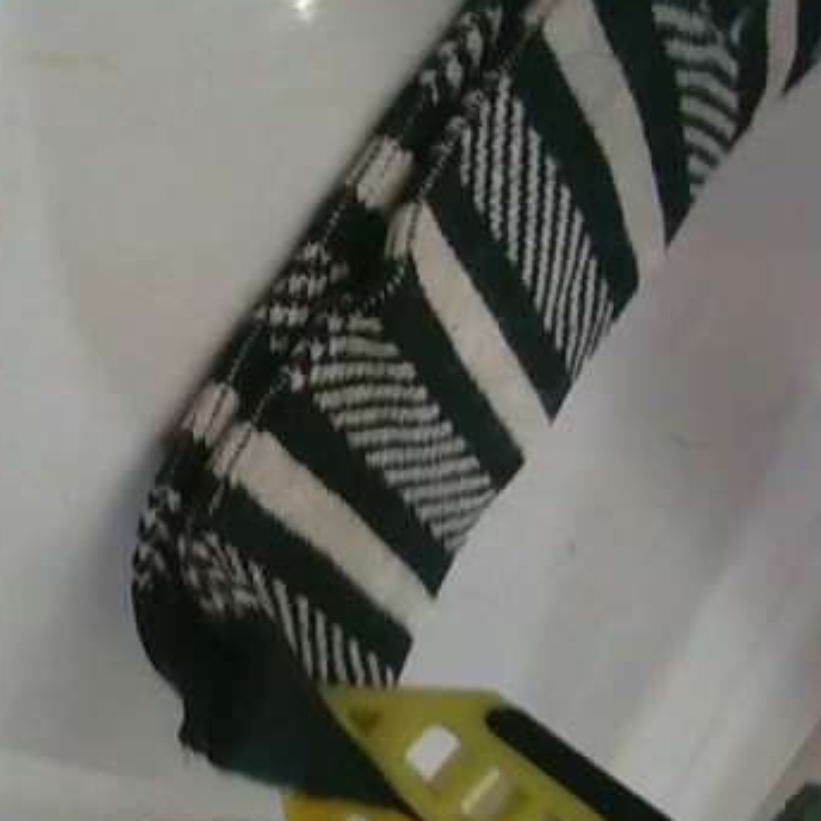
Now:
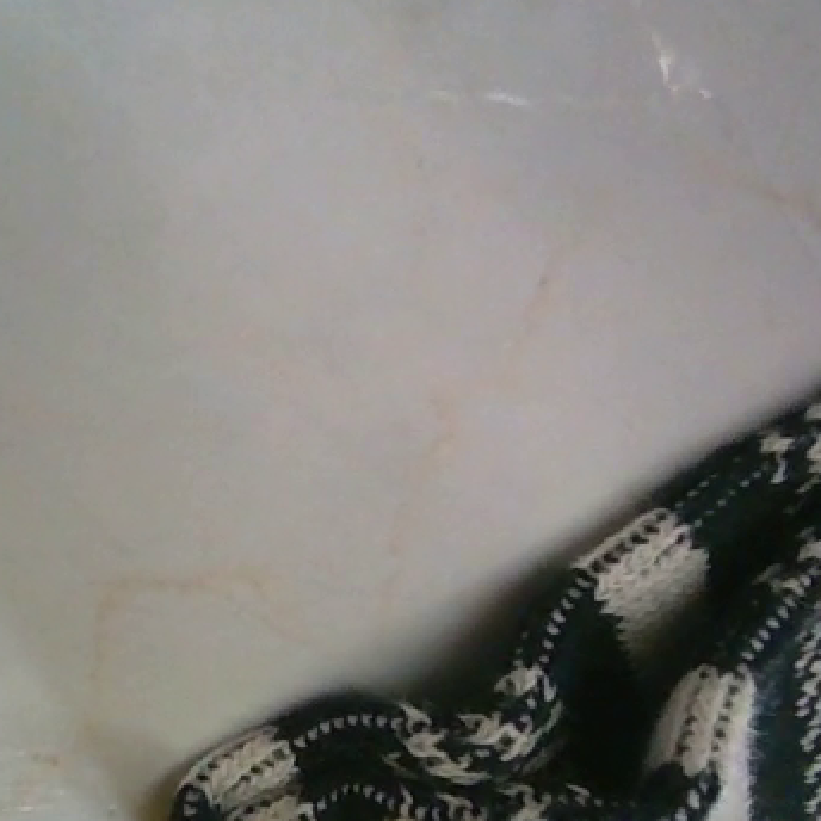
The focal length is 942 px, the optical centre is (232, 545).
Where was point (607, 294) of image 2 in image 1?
out of view
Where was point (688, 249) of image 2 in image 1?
out of view
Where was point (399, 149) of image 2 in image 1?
out of view
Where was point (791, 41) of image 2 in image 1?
out of view
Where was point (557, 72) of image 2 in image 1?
out of view
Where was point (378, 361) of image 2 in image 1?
out of view
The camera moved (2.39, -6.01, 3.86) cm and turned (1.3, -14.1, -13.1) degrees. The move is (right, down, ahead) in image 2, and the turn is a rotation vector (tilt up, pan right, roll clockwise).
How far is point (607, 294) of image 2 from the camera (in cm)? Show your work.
Same point in image 1: out of view, so can't triangulate
Estimated depth: about 7.3 cm
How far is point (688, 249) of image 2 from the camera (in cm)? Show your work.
Same point in image 1: out of view, so can't triangulate
Estimated depth: about 7.3 cm
